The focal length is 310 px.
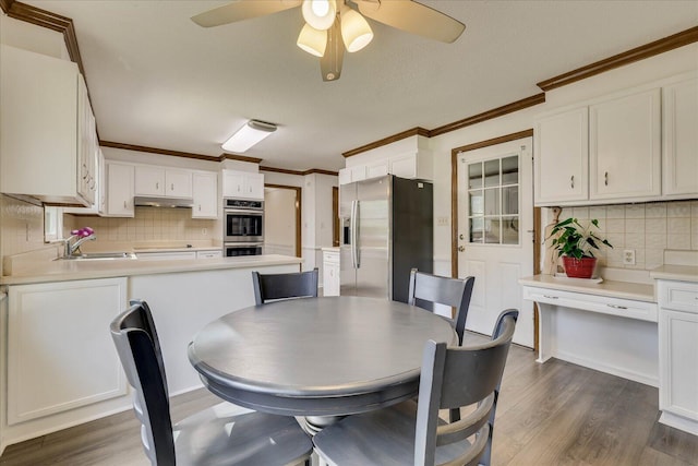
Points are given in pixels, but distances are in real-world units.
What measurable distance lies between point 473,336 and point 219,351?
10.0 ft

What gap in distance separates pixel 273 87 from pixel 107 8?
3.95ft

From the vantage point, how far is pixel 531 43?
211cm

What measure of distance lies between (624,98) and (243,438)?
305cm

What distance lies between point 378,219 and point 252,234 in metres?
2.51

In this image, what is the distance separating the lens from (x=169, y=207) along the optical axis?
5.01m

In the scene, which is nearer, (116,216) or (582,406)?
(582,406)

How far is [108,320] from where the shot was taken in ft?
6.28

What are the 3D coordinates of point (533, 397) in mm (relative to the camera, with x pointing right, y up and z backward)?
(1277, -1138, -2166)

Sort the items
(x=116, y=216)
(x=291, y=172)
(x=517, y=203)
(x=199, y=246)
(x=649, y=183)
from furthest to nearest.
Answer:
(x=291, y=172) > (x=199, y=246) > (x=116, y=216) > (x=517, y=203) > (x=649, y=183)

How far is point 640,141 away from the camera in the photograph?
7.07ft

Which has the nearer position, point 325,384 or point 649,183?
point 325,384

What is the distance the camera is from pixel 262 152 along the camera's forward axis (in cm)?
496

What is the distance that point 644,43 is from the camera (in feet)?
6.98

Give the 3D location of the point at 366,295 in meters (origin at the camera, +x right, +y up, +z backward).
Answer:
(0.22, -0.75, -3.80)

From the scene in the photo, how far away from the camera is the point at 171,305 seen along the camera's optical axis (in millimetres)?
2172

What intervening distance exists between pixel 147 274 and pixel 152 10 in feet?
5.20

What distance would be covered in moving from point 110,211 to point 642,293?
5.66 metres

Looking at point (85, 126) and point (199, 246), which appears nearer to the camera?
point (85, 126)

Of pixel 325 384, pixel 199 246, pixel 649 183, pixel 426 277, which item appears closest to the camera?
pixel 325 384

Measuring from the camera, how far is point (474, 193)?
3525 mm

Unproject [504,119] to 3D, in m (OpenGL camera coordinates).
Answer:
(1.60, 1.17, -3.23)

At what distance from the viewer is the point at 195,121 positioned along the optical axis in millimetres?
3572
